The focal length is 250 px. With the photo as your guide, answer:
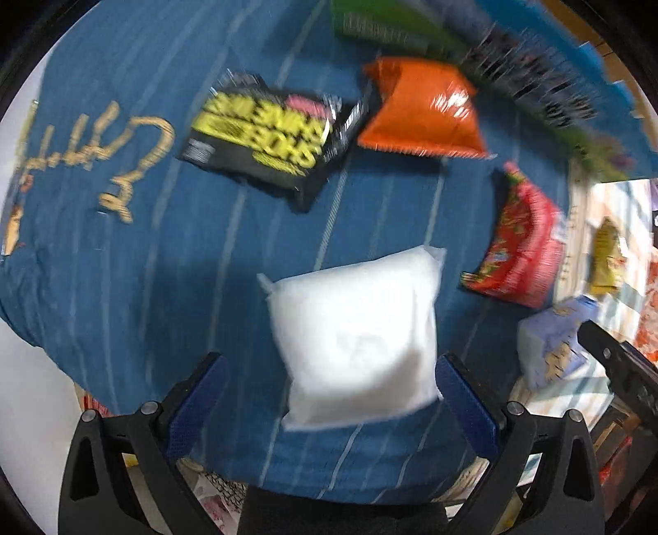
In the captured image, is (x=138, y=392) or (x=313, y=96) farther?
(x=138, y=392)

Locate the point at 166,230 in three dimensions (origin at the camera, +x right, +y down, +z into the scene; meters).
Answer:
(-0.126, -0.038, 0.163)

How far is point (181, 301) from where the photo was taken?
0.174m

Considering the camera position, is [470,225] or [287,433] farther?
[287,433]

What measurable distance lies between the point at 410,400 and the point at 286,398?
0.101 meters

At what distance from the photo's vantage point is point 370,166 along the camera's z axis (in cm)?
15.8

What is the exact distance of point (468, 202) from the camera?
16.2 cm

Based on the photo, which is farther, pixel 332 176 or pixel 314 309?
pixel 332 176

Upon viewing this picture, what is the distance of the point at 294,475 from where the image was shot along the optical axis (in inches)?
8.06

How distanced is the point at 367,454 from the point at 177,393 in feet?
0.667

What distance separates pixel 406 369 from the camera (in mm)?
141

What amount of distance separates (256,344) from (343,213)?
113 mm

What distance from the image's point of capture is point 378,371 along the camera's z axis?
0.456 feet

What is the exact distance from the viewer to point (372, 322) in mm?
137

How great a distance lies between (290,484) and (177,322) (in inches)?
8.27

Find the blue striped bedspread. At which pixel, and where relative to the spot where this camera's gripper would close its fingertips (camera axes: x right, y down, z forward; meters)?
[123,246], offset (-0.181, -0.063, 0.034)

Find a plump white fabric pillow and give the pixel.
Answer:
[353,337]

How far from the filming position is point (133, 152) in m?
0.151

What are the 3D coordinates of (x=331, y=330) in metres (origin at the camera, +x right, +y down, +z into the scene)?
(0.001, 0.028, 0.135)
